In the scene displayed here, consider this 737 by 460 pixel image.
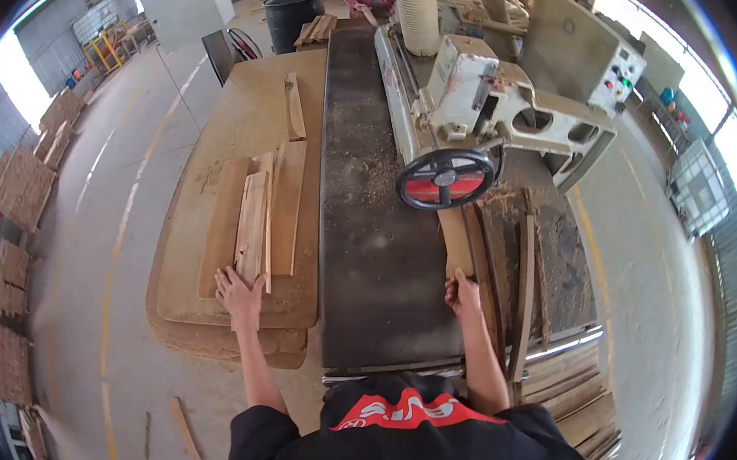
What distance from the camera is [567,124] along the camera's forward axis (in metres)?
0.614

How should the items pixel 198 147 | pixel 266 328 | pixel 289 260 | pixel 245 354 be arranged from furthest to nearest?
pixel 198 147 > pixel 289 260 > pixel 266 328 > pixel 245 354

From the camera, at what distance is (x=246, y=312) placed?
53.0 cm

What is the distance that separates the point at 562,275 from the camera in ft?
2.168

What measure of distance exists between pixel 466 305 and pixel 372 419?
1.207 ft

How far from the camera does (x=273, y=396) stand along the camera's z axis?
0.401 meters

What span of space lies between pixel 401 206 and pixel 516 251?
372 mm

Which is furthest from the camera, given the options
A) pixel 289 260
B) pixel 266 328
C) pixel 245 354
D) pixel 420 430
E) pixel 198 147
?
pixel 198 147

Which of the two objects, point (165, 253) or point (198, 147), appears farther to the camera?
point (198, 147)

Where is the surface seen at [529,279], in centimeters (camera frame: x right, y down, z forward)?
(43.5, 12.6, 61.3)

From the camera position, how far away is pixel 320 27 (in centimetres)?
139.8

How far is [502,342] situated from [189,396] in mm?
1636

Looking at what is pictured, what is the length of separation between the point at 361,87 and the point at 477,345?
3.229 ft

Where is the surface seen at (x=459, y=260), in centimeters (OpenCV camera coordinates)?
(23.5, 7.7, 65.9)

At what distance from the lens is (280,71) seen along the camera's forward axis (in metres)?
1.102

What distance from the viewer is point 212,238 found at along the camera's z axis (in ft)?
2.193

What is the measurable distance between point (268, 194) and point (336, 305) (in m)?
0.377

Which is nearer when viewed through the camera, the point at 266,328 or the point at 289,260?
the point at 266,328

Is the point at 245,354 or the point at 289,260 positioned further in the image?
the point at 289,260

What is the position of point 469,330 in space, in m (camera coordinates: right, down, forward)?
(0.216, 0.210, 0.508)

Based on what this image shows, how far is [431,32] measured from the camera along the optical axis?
750 mm

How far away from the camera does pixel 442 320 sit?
2.048ft

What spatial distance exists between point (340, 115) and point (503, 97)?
0.585 metres
